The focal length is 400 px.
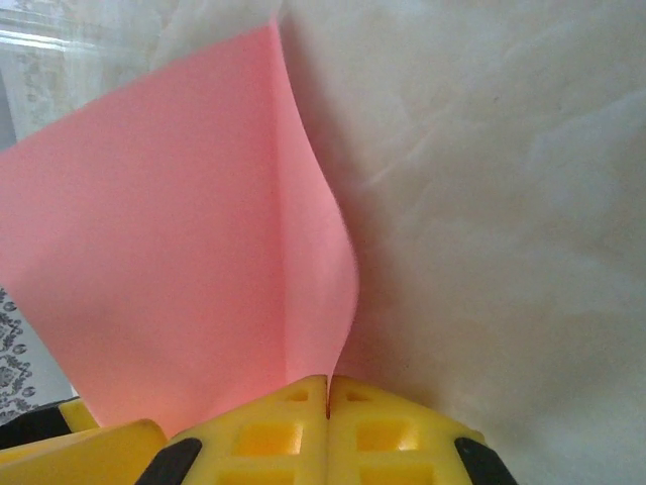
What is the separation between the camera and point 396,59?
0.252 ft

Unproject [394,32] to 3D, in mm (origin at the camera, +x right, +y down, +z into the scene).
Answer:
(14, -41, 76)

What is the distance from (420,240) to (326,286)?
29mm

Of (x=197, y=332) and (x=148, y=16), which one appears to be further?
(x=148, y=16)

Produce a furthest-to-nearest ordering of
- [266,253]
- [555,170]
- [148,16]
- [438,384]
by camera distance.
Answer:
[148,16]
[266,253]
[438,384]
[555,170]

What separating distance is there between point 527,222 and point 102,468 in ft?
0.307

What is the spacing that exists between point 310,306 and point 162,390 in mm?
67

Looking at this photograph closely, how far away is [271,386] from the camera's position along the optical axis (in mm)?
128

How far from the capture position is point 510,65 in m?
0.062

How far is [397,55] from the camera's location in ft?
0.250

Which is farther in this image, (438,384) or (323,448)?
(438,384)

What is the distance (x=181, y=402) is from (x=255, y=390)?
0.029 metres

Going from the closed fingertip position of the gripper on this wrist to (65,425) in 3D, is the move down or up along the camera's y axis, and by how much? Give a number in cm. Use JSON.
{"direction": "down", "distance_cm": 3.4}

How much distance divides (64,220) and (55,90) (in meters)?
0.248

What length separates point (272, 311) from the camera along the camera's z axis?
124 millimetres

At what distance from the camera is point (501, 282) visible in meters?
0.068

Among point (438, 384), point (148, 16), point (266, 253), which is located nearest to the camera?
point (438, 384)

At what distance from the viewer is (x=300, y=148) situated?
3.97 inches

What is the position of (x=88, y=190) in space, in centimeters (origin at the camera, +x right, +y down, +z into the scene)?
(-7.2, -1.7, 12.0)

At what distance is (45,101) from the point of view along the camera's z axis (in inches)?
13.17

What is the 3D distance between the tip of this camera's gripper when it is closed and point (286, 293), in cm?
3.6

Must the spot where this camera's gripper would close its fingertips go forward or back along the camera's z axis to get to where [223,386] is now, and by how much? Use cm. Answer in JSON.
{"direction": "forward", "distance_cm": 3.8}

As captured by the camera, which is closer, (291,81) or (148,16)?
(291,81)

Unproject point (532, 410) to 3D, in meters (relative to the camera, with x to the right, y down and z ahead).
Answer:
(0.036, 0.028, 0.068)

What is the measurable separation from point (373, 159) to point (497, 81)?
2.8cm

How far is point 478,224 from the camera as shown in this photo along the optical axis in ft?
0.229

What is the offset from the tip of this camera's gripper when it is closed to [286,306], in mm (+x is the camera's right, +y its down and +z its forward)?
(-12, -17, 28)
